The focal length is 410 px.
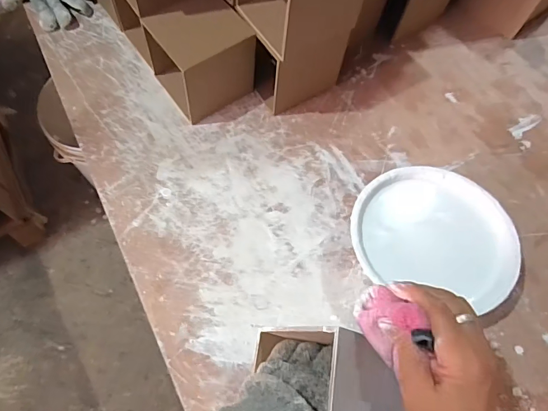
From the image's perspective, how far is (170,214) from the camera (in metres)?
0.52

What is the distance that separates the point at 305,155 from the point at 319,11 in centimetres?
18.6

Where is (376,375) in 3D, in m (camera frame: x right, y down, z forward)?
(0.078, 0.133, 0.341)

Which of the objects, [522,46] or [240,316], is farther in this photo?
[522,46]

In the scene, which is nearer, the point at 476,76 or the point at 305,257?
the point at 305,257

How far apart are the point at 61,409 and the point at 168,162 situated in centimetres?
86.3

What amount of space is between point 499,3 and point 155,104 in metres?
0.53

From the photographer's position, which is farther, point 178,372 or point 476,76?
point 476,76

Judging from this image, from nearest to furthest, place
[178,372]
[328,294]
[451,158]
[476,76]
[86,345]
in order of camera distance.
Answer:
[178,372], [328,294], [451,158], [476,76], [86,345]

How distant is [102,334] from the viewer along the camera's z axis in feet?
4.25

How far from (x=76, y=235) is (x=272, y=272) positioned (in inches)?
37.68

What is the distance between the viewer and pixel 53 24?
0.64m

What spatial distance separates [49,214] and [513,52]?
133.7 centimetres

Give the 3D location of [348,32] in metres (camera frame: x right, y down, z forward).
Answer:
(0.090, -0.217, 0.523)

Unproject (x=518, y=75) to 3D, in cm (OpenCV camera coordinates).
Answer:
(36.2, -19.6, 66.2)

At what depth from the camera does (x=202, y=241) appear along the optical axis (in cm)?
50.8

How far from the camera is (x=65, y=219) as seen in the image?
137.8cm

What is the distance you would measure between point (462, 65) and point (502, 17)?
0.09m

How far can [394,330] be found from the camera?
32.1 centimetres

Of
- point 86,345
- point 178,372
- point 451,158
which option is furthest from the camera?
point 86,345

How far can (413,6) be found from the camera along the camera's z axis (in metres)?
0.62

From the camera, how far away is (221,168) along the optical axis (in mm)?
553

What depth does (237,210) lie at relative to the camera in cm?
52.7
